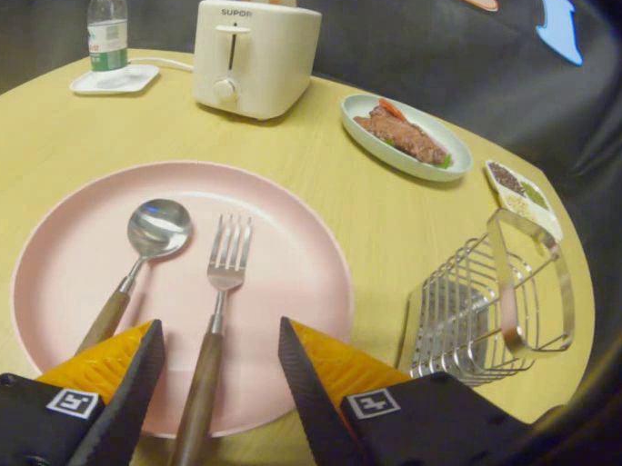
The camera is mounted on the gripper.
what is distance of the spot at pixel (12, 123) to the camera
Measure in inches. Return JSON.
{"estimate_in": 9.2}
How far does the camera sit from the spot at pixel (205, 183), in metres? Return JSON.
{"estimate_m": 0.231}
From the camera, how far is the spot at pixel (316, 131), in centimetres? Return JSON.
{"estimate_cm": 37.3}
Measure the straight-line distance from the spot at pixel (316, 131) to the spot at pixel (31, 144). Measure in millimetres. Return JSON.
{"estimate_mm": 375}
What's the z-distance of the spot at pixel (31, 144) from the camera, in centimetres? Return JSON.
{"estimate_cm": 22.4}
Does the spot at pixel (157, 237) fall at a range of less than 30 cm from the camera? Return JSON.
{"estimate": true}
